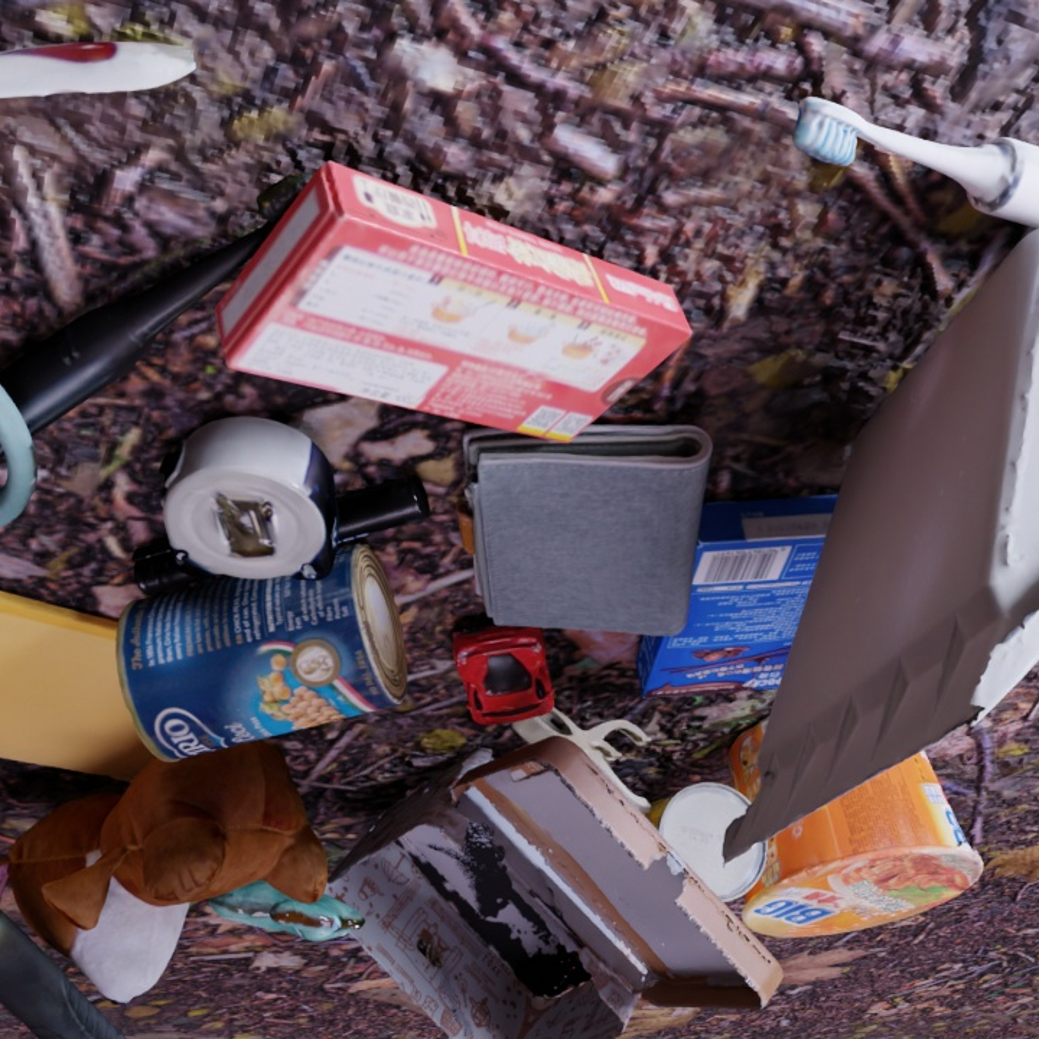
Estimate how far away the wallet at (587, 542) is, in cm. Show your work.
Edge pixels: (465, 491), (704, 491)
True span ≈ 10.5 cm
Span in the image = 704 - 465 = 239 px
Focal length ≈ 1320 px
Distance from the camera = focal length * true span / span in the image = 1320 * 10.5 / 239 = 58.0 cm
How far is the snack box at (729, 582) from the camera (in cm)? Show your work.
Edge pixels: (833, 495), (643, 693)
True span ≈ 14.1 cm
Span in the image = sqrt((833 - 643)^2 + (693 - 495)^2) = 274 px
Distance from the camera = focal length * true span / span in the image = 1320 * 14.1 / 274 = 67.9 cm
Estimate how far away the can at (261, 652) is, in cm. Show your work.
Edge pixels: (122, 687), (399, 621)
True span ≈ 12.8 cm
Span in the image = sqrt((399 - 122)^2 + (687 - 621)^2) = 285 px
Distance from the camera = focal length * true span / span in the image = 1320 * 12.8 / 285 = 59.3 cm
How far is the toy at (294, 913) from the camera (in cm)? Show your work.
Edge pixels: (217, 896), (360, 927)
True span ≈ 8.6 cm
Span in the image = sqrt((360 - 217)^2 + (927 - 896)^2) = 146 px
Distance from the camera = focal length * true span / span in the image = 1320 * 8.6 / 146 = 77.8 cm
